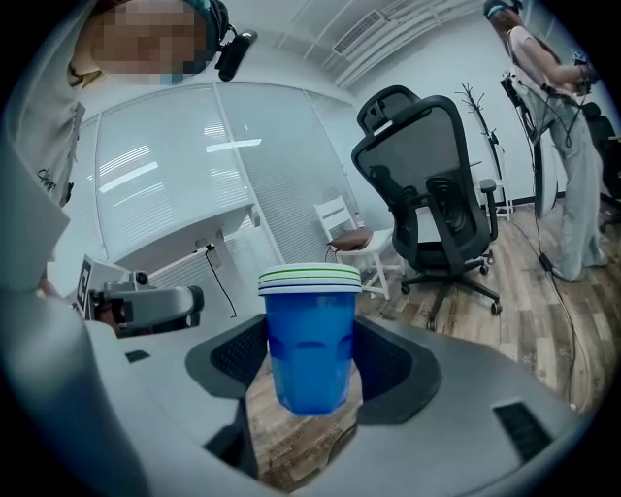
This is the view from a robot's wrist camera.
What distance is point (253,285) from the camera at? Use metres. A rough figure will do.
Around 0.97 meters.

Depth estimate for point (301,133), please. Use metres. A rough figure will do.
1.31 meters.

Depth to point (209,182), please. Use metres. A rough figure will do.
Depth: 0.85 meters.

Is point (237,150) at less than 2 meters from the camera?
Yes

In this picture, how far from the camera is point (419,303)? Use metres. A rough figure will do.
The depth is 0.80 meters.

